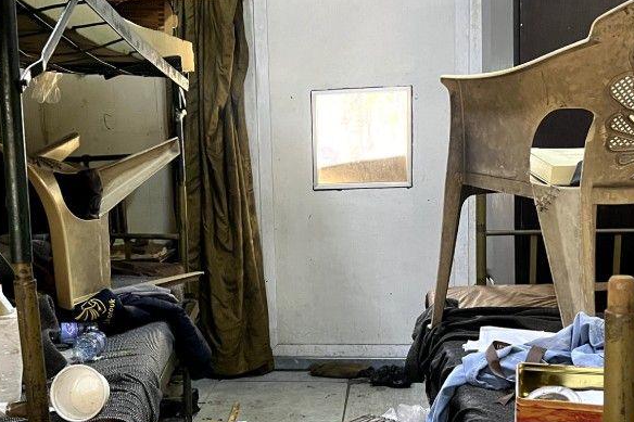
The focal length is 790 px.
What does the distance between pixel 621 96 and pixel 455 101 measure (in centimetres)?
67

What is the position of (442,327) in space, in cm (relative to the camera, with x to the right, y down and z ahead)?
(46, 43, 292)

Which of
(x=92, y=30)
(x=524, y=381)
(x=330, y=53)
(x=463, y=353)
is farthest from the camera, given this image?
(x=330, y=53)

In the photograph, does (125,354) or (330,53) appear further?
(330,53)

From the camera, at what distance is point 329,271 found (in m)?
4.87

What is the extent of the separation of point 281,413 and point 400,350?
3.57 ft

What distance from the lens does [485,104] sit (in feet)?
8.46

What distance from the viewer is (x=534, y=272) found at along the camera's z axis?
3.47m

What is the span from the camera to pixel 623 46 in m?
2.10

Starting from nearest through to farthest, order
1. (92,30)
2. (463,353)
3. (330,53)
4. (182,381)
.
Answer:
1. (463,353)
2. (92,30)
3. (182,381)
4. (330,53)

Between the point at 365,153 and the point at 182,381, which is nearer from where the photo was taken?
the point at 182,381

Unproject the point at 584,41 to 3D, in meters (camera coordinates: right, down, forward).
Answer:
(0.67, -0.43, 2.10)

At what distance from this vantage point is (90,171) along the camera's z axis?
10.7 feet

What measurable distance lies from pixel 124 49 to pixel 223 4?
4.03 ft

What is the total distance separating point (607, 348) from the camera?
1.00 m

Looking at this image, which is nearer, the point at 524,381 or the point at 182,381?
the point at 524,381

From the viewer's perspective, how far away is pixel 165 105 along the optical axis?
4763 mm

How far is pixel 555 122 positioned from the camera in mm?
3515

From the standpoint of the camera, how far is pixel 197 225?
4685mm

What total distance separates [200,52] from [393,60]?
3.69 ft

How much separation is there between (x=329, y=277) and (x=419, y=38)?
1.50 meters

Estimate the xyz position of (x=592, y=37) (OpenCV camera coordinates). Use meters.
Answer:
(0.69, -0.43, 2.09)

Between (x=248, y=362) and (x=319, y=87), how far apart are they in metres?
1.71
